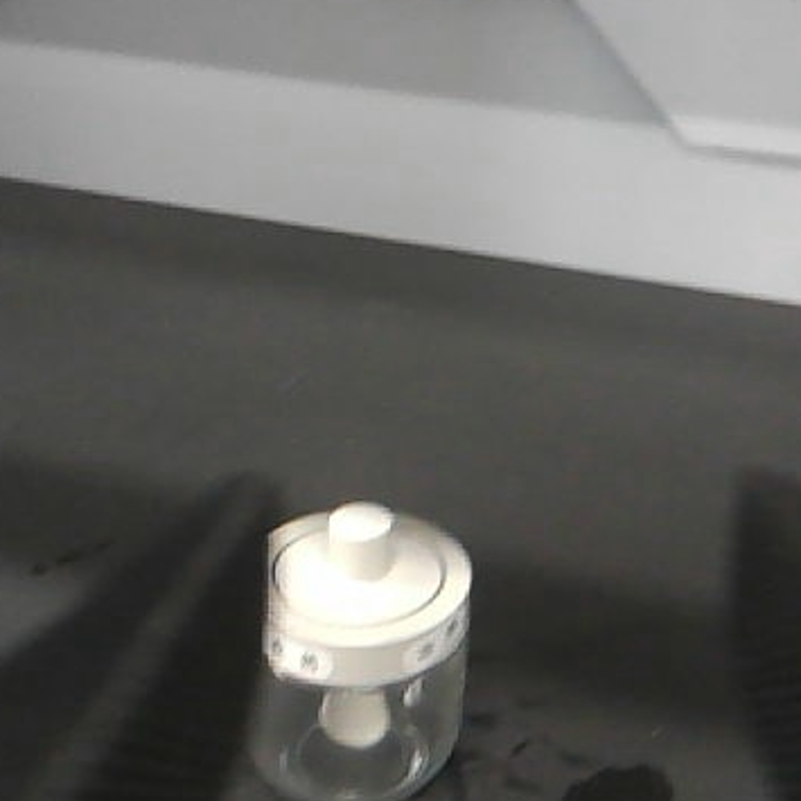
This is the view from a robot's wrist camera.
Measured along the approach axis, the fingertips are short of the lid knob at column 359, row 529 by 0.238 meters.
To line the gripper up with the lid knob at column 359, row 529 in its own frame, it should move 0.050 meters to the left and 0.157 meters down.
